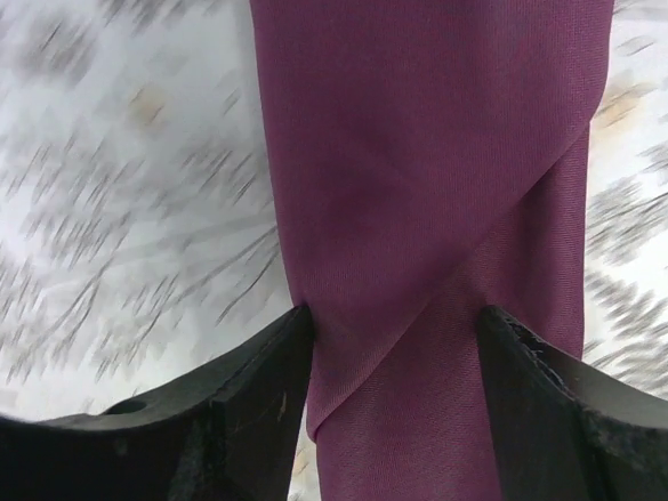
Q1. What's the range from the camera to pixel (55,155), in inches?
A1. Its depth is about 6.1 inches.

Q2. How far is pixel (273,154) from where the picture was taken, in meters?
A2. It's roughly 0.144 meters from the lens.

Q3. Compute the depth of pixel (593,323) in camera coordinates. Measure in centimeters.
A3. Around 14.7 centimeters.

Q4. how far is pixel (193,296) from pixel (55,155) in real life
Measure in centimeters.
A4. Straight line: 5.7 centimeters.

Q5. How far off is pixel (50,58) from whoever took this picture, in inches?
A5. I'd say 5.8 inches.

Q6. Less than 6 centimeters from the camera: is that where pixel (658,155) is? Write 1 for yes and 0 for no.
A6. 0

